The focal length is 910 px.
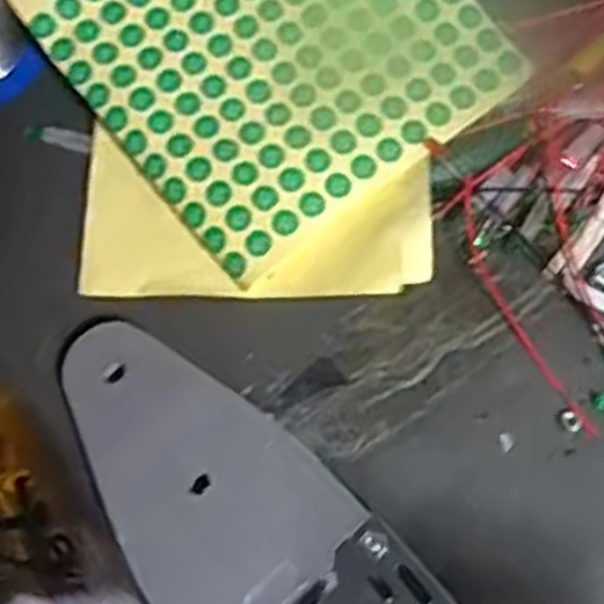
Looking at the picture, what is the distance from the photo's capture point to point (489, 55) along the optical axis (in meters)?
0.348

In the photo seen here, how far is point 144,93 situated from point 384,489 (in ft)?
0.565

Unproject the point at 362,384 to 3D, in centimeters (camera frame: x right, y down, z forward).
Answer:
(2.2, 3.0, 32.7)

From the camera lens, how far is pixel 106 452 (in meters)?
0.317

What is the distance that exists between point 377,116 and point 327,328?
8.2cm

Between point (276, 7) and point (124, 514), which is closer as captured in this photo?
point (124, 514)

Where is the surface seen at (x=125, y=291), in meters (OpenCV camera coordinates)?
(-0.065, -0.004, 0.345)

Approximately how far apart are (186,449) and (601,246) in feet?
0.555

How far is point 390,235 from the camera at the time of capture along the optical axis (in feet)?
1.088

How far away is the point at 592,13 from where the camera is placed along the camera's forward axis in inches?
14.13

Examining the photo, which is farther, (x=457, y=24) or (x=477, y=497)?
(x=457, y=24)

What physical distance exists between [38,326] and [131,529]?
0.089 meters

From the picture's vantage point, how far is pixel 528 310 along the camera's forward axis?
13.13 inches

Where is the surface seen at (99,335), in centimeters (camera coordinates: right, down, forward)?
(-7.2, 1.2, 33.4)

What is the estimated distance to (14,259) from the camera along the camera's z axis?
36.2cm

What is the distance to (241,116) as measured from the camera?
0.343 metres

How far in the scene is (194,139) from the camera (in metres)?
0.342

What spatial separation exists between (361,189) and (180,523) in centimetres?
13.3

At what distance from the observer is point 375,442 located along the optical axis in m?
0.321

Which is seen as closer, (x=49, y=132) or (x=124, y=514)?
(x=124, y=514)

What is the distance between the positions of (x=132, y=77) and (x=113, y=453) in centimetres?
14.1
